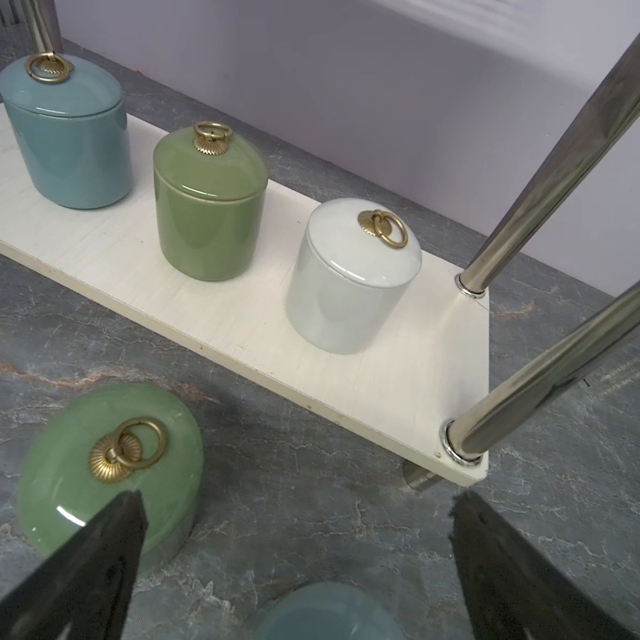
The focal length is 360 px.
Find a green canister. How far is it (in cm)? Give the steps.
Location: (68, 470)
Edges: (27, 454), (199, 491)
Size in pixels = sqrt((199 - 27)^2 + (491 - 454)^2) = 176 px
True size: about 8.0 cm
Depth = focal length * true size / size in pixels = 360 * 8.0 / 176 = 16.4 cm
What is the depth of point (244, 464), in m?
0.27
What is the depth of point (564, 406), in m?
0.38
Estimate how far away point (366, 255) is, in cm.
20.8
